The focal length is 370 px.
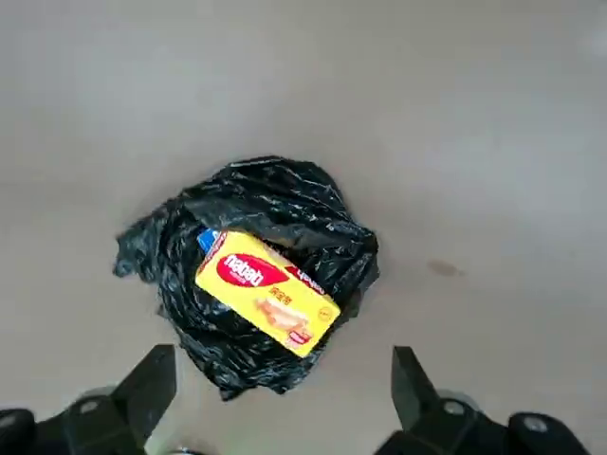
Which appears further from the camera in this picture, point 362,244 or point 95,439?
point 362,244

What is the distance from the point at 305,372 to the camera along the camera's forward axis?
598 millimetres

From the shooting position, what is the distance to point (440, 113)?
0.566 m

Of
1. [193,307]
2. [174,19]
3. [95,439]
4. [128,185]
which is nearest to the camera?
[95,439]

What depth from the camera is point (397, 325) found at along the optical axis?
2.130 ft

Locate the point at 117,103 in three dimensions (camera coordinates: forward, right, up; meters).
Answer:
(0.547, -0.282, 0.193)

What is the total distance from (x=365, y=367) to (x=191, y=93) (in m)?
0.546

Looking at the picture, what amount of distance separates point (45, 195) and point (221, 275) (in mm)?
324

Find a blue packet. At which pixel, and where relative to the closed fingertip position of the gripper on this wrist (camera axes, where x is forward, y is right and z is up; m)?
[206, 238], offset (0.385, -0.137, 0.042)

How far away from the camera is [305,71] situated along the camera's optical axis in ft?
1.786

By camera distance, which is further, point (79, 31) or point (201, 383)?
point (201, 383)

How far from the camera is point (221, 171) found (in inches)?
21.43

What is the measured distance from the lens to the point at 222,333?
0.629 m

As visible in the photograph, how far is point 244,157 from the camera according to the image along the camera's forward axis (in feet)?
1.870

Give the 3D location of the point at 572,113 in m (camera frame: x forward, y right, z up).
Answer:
(0.573, 0.420, 0.188)

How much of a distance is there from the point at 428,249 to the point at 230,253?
0.327 meters

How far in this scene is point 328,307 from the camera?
1.805 ft

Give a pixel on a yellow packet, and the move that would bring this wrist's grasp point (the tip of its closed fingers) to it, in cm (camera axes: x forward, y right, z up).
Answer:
[270,295], offset (37.7, -4.2, -4.0)

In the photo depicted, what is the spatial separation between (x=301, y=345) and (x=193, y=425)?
1.019 feet
